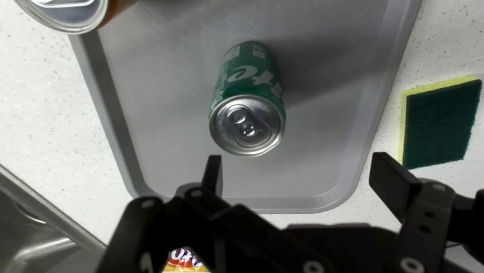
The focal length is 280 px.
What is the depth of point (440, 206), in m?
0.094
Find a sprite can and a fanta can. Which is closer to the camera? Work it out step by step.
Sprite can: at (251, 83), depth ~ 19.1 cm
Fanta can: at (75, 15), depth ~ 15.2 cm
Depths: 15.2 < 19.1
Closer: fanta can
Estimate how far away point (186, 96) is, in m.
0.301
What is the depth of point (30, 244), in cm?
69.3
